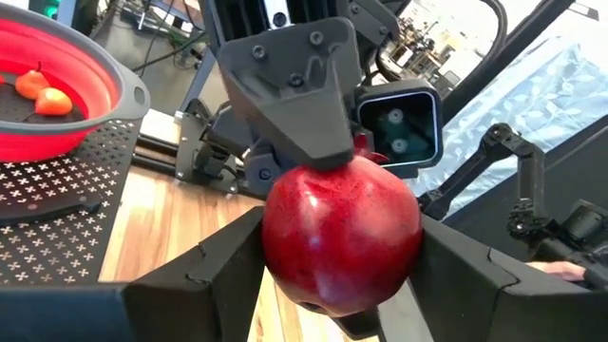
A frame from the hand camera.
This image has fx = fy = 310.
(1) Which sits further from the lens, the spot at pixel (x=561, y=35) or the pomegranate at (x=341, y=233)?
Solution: That would be the spot at pixel (x=561, y=35).
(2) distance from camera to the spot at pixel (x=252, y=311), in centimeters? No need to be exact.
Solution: Somewhere near 9cm.
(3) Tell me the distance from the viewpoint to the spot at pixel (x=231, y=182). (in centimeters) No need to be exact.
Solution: That's 65cm.
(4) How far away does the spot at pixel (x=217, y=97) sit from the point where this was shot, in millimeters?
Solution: It's about 2231mm away.
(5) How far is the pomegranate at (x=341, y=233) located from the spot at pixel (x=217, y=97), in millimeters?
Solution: Roughly 2320mm.
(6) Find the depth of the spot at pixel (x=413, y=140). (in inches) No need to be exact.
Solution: I'd say 7in.
